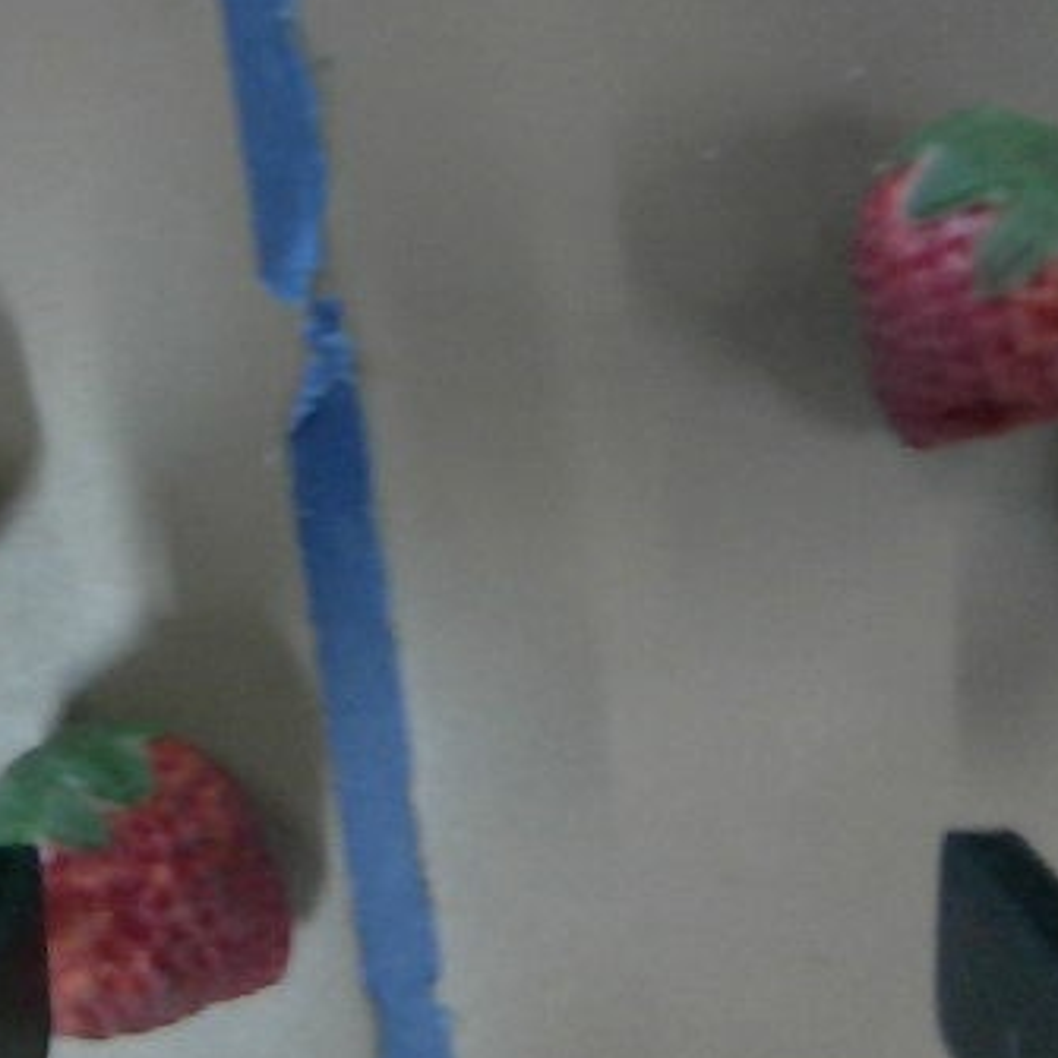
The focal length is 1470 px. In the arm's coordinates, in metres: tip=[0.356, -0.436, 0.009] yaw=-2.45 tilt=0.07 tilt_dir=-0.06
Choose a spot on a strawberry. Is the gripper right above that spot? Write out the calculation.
Strawberry: pixel (1031, 260)
Where the gripper would land: (481, 831)
Error right in the image ≈ 0.052 m
Error up in the image ≈ 0.066 m
Image right, in the arm's axes = (cos(yaw), sin(yaw)) = (cos(-2.45), sin(-2.45)) = (-0.770, -0.638)
Image up, in the arm's axes = (-sin(yaw), cos(yaw)) = (0.638, -0.770)
Move = error right * image right + error up * image up = 0.052 * (-0.770, -0.638) + 0.066 * (0.638, -0.770) = (0.002, -0.084) m
Goal = tip + move = (0.356, -0.436) + (0.002, -0.084) = (0.358, -0.520) m
Length of the move = sqrt(0.002^2 + (-0.084)^2) = 0.084 m
Lined up (within 0.02 m)? 0.084 >= 0.02, so no
